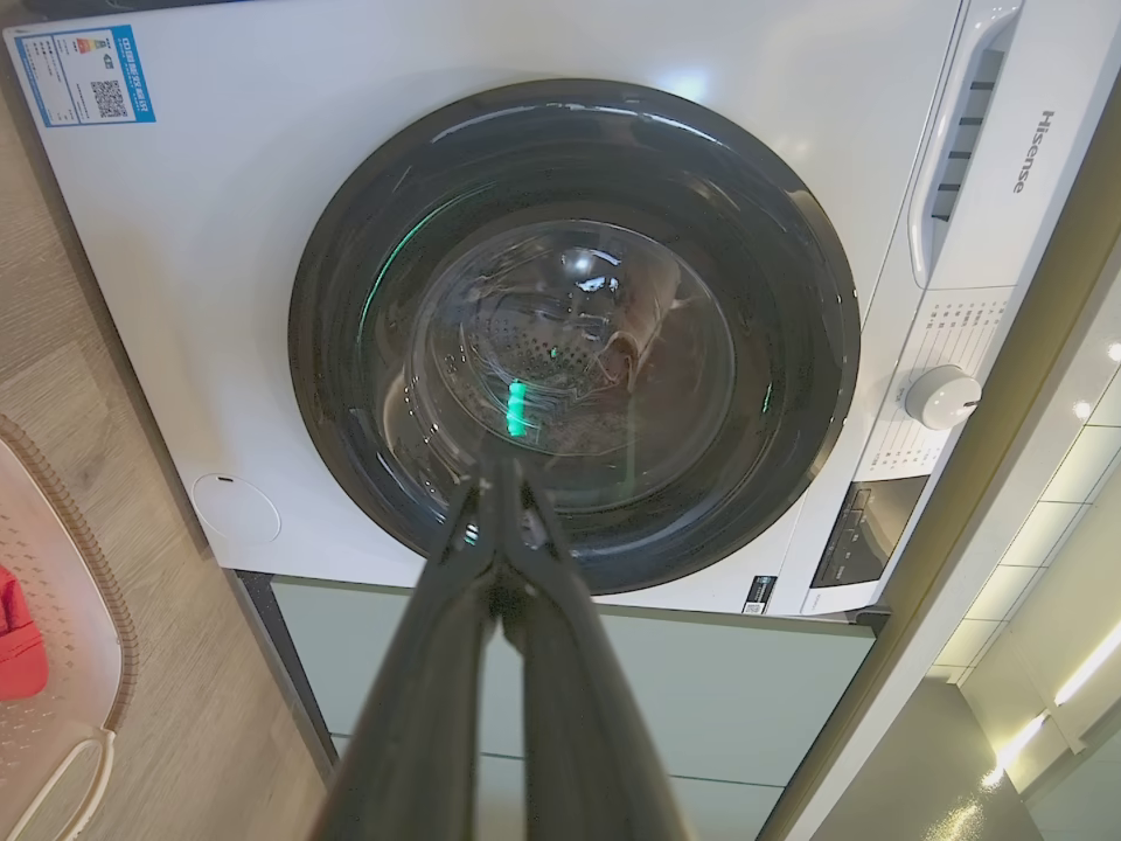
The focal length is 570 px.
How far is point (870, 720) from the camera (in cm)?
74.7
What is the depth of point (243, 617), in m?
0.875
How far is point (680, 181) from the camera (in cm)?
39.7
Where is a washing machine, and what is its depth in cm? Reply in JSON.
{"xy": [622, 235], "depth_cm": 44.7}
